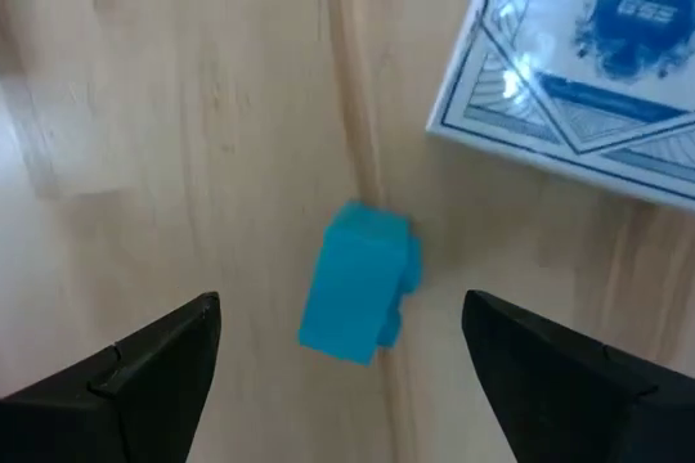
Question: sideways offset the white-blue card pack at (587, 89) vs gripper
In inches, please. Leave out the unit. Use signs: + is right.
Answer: 1.9

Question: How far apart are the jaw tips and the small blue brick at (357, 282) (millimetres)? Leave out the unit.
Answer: 14

